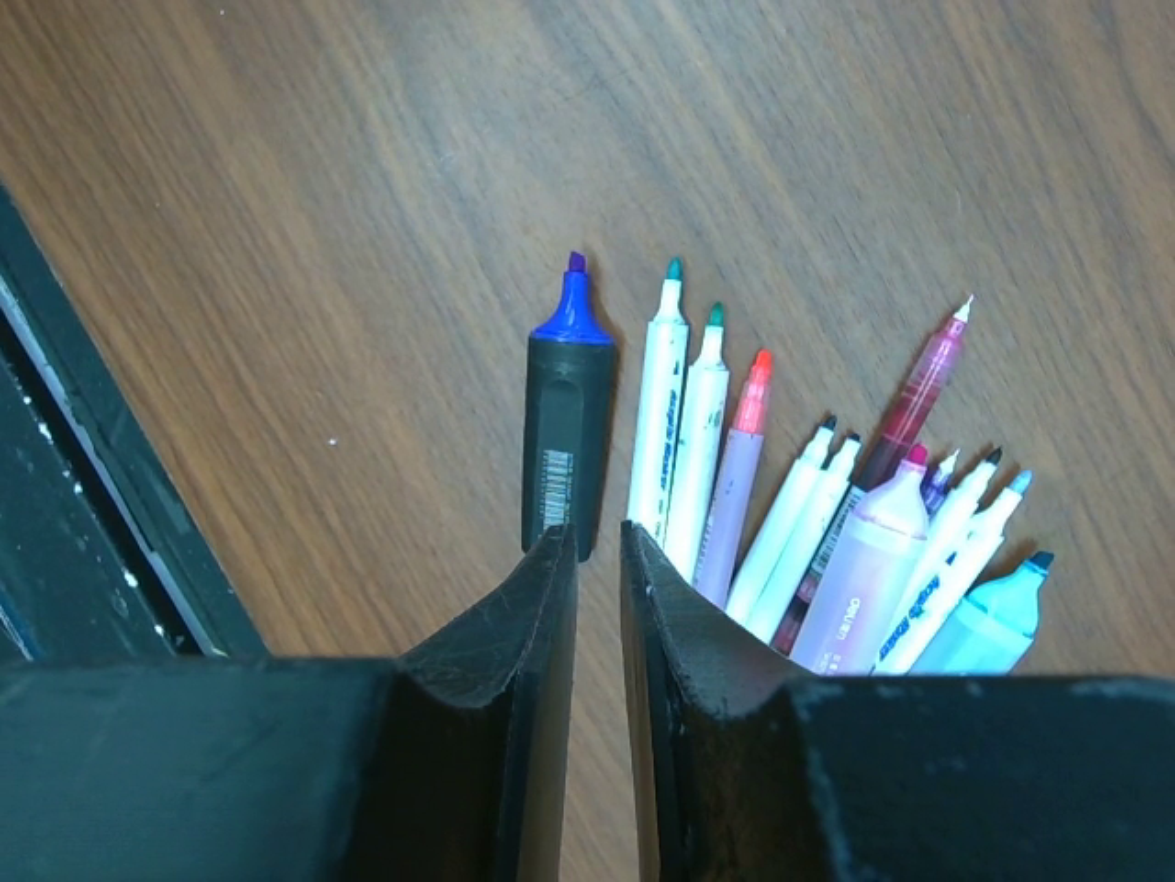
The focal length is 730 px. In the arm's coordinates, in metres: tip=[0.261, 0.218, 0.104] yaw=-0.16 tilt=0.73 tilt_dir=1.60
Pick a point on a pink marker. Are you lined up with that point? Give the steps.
Pink marker: pixel (884, 537)
Where the gripper would land if it went straight down: (641, 465)
Gap right in the image ≈ 0.071 m
Gap up in the image ≈ -0.016 m
Image right, in the arm's axes = (cos(yaw), sin(yaw)) = (cos(-0.16), sin(-0.16)) = (0.987, -0.159)
Image up, in the arm's axes = (-sin(yaw), cos(yaw)) = (0.159, 0.987)
Move = gap right * image right + gap up * image up = 0.071 * (0.987, -0.159) + (-0.016) * (0.159, 0.987) = (0.068, -0.027) m
New position = tip + move = (0.261, 0.218) + (0.068, -0.027) = (0.329, 0.191) m
Length of the move = sqrt(0.068^2 + (-0.027)^2) = 0.073 m
Lined up (within 0.02 m)? 0.073 >= 0.02, so no
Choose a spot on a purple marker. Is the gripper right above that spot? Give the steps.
Purple marker: pixel (744, 440)
Where the gripper would land if it went straight down: (641, 465)
Gap right in the image ≈ 0.032 m
Gap up in the image ≈ 0.009 m
Image right, in the arm's axes = (cos(yaw), sin(yaw)) = (cos(-0.16), sin(-0.16)) = (0.987, -0.159)
Image up, in the arm's axes = (-sin(yaw), cos(yaw)) = (0.159, 0.987)
Move = gap right * image right + gap up * image up = 0.032 * (0.987, -0.159) + 0.009 * (0.159, 0.987) = (0.033, 0.004) m
New position = tip + move = (0.261, 0.218) + (0.033, 0.004) = (0.294, 0.222) m
Length of the move = sqrt(0.033^2 + 0.004^2) = 0.033 m
Lined up (within 0.02 m)? 0.033 >= 0.02, so no
